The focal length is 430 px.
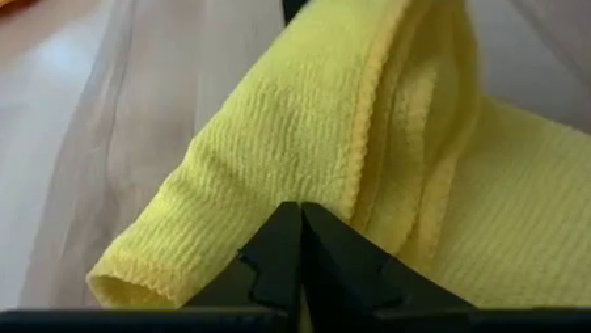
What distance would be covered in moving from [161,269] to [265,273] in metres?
0.03

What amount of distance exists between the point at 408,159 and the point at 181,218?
0.180 feet

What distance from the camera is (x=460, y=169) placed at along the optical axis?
0.11 meters

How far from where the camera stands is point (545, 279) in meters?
0.10

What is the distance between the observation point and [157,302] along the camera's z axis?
0.304 ft

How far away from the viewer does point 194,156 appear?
104 mm

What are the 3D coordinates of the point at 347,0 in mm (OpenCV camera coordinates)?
(13, -43, 108)

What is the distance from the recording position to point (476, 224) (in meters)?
0.11

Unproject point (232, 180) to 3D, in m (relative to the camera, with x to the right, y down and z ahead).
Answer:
(-0.015, 0.003, 0.100)

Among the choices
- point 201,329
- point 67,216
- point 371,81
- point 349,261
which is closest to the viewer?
point 201,329

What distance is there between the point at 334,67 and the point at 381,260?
1.93 inches

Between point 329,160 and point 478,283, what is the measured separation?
0.143 feet

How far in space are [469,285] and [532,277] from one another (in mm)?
14

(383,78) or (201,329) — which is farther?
(383,78)

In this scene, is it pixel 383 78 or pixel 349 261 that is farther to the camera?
pixel 383 78

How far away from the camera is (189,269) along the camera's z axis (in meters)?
0.09

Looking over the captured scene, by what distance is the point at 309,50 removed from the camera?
106mm

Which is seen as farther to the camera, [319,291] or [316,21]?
[316,21]

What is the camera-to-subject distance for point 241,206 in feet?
0.33

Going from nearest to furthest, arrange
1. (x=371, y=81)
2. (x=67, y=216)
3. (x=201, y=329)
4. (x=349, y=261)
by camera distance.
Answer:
(x=201, y=329) → (x=349, y=261) → (x=371, y=81) → (x=67, y=216)

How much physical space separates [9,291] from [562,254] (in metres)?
0.14

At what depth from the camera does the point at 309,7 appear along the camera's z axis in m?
0.11

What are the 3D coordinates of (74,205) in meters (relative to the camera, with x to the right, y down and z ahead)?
(-0.066, 0.012, 0.121)
